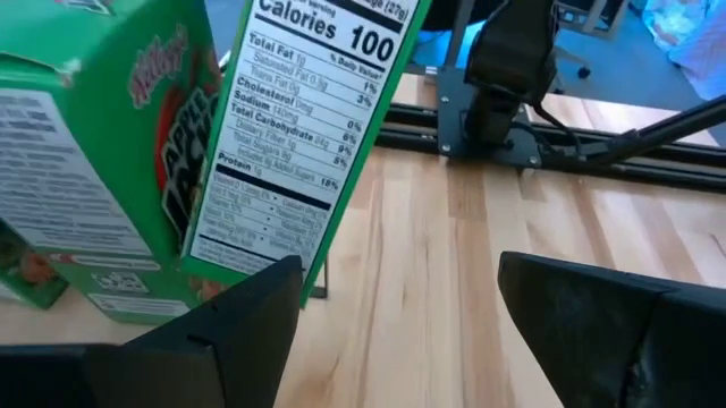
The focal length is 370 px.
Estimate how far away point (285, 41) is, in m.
0.09
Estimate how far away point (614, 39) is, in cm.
270.2
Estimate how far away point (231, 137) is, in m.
0.10
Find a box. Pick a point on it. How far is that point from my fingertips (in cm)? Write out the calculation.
Where the fingertips would meet: pixel (400, 271), depth ~ 11.0 cm
Box: pixel (321, 51), depth ~ 8.8 cm
Forward = object depth - fingertip depth = 8.8 - 11.0 = -2.2 cm
Right of the fingertips ~ -2.1 cm
Down from the fingertips ~ -5.7 cm
Straight-line distance = sqrt(forward**2 + right**2 + down**2) = sqrt((-2.2)**2 + (-2.1)**2 + (-5.7)**2) = 6.5 cm
